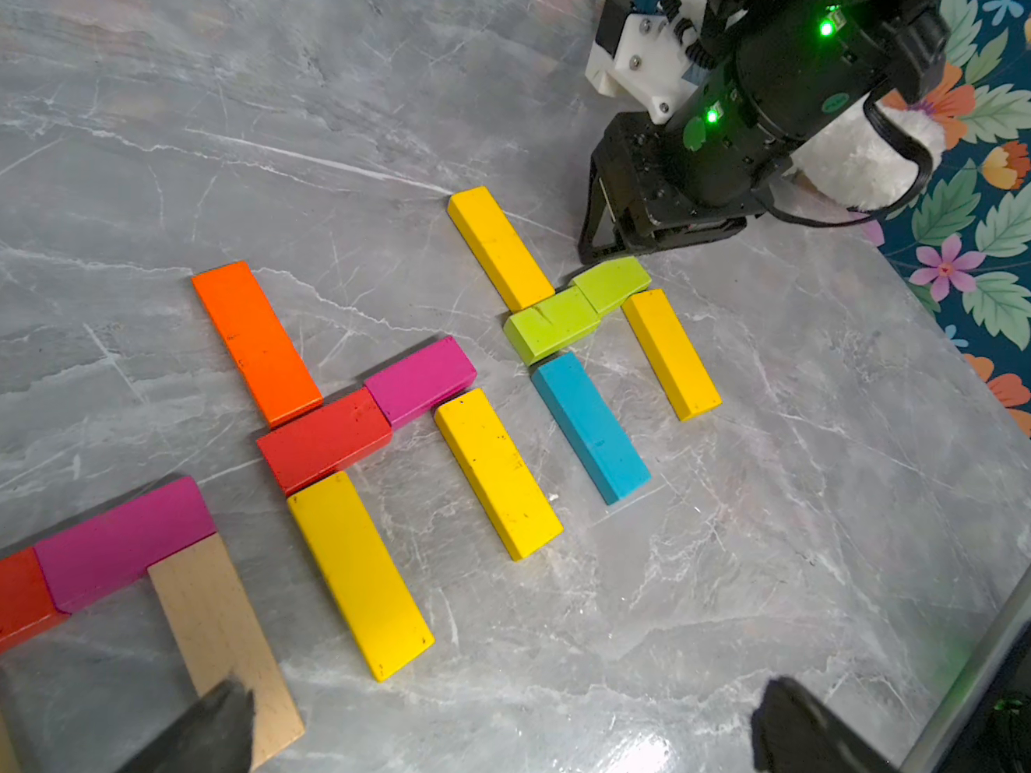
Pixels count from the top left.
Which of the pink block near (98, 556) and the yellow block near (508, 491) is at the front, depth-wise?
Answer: The pink block
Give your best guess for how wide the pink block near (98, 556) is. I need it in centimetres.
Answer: About 3.1 centimetres
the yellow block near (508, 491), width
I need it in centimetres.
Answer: About 3.1 centimetres
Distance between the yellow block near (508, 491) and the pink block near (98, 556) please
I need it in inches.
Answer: About 7.2 inches
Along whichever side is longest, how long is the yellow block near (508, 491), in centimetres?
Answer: About 9.0 centimetres
